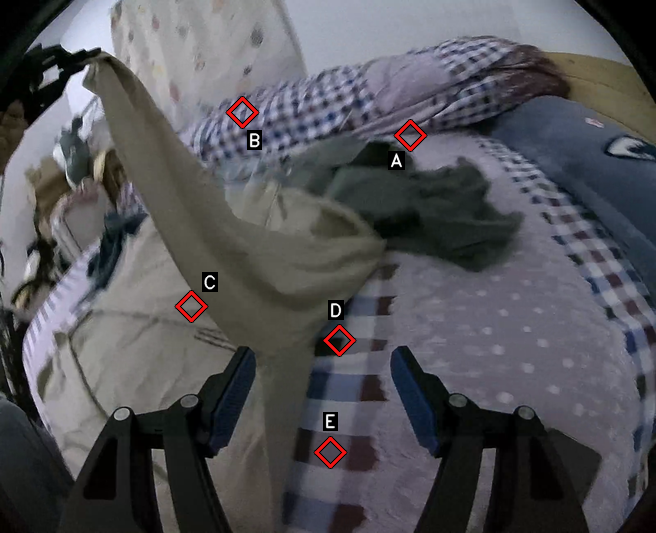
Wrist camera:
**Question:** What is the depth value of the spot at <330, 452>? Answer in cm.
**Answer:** 13.5

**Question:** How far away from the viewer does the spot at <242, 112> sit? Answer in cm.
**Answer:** 68.7

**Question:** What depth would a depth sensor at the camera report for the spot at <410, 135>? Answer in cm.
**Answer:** 60.8

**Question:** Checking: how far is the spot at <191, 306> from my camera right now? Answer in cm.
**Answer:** 27.5

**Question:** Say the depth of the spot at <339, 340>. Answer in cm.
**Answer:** 21.2

